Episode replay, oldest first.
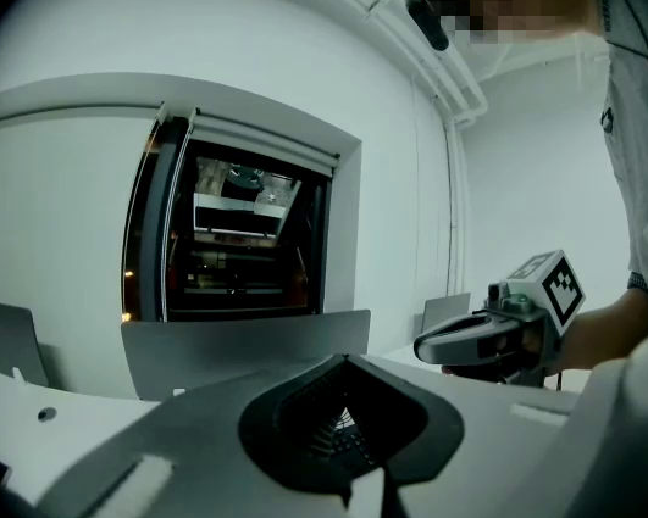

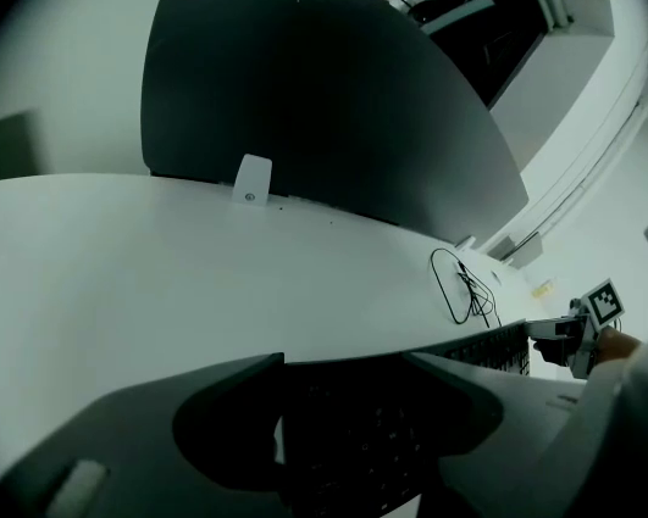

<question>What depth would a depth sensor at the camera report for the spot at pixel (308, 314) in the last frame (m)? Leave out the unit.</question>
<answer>0.156</answer>
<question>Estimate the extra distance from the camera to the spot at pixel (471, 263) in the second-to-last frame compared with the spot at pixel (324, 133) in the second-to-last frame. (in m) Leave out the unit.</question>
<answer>0.618</answer>
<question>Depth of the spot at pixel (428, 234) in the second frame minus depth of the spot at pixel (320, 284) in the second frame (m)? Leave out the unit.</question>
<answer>0.198</answer>
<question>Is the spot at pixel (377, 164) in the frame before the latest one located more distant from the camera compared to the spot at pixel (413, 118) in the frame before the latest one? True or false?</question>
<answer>false</answer>
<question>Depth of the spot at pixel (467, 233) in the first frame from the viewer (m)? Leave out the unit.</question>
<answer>1.370</answer>
